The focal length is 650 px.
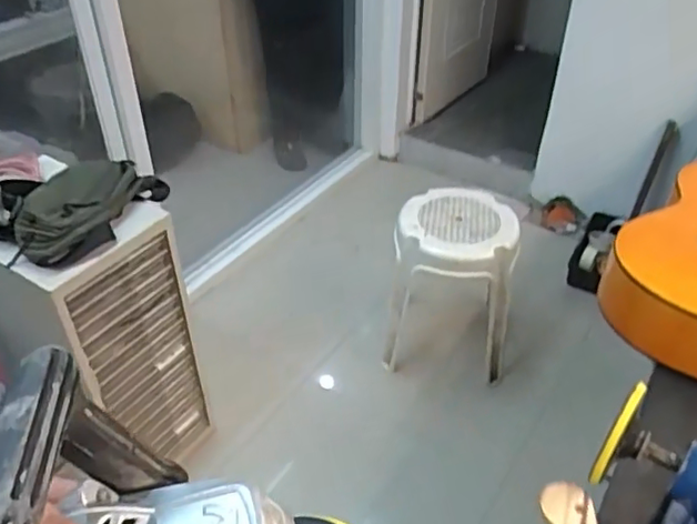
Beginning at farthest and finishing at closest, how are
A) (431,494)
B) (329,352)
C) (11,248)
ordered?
1. (329,352)
2. (431,494)
3. (11,248)

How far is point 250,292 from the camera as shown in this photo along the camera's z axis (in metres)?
2.21

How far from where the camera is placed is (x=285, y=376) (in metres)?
1.96

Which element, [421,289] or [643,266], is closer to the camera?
[643,266]

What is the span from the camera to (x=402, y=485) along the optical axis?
167.8 cm

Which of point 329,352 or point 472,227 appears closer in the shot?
point 472,227

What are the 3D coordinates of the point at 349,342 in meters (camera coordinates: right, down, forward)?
(0.002, 0.255, 2.077)

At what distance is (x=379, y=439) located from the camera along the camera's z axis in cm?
180.2

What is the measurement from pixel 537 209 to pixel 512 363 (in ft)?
2.81

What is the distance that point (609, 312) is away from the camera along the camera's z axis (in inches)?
38.06

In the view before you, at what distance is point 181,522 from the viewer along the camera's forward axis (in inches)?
12.43

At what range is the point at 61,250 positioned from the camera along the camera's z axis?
1185 mm

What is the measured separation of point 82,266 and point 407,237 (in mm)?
820

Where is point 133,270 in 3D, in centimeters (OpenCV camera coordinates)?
(-42.5, 1.6, 129.5)

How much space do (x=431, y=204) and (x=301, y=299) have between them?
62.2cm

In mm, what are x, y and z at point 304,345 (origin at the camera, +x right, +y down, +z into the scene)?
(-138, 263, 2058)

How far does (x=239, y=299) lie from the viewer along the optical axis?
7.198 ft

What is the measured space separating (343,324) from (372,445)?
0.46 meters

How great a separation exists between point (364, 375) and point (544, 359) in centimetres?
52.9

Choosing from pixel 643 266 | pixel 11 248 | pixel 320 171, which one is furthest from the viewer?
pixel 320 171

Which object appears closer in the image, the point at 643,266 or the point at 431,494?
the point at 643,266

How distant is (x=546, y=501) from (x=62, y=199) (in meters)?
1.04

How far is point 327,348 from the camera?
81.11 inches
